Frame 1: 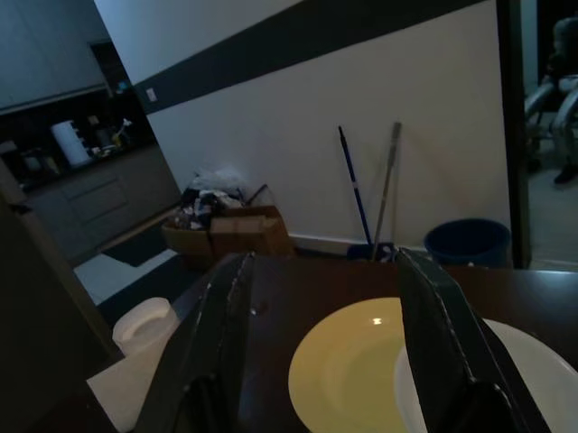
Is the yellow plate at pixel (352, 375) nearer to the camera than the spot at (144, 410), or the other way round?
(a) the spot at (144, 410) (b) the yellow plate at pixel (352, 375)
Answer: a
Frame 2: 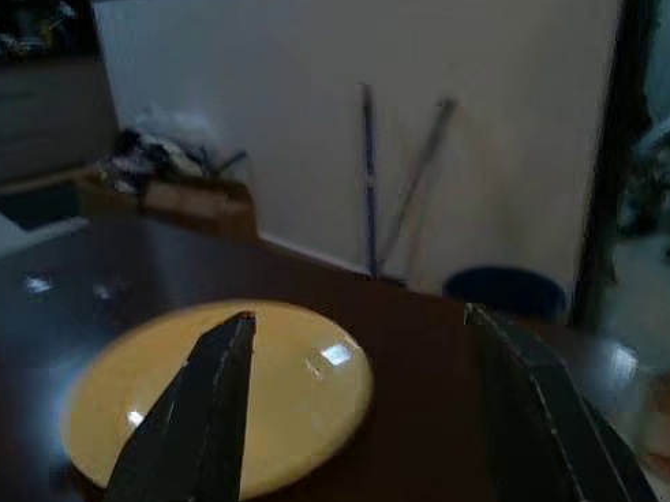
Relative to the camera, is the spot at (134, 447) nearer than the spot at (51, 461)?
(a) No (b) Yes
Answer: b
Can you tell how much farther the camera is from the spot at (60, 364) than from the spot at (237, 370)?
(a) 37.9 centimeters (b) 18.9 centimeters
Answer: a
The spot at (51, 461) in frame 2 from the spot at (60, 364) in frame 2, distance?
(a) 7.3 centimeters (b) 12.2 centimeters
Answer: b
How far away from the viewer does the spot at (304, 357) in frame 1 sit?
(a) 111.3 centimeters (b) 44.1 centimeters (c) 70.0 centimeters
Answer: b
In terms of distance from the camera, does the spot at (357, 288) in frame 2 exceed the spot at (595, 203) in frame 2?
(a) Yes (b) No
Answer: b
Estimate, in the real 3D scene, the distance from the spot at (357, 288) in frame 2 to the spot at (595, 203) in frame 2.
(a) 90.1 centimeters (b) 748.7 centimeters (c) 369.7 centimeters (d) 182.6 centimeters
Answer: a
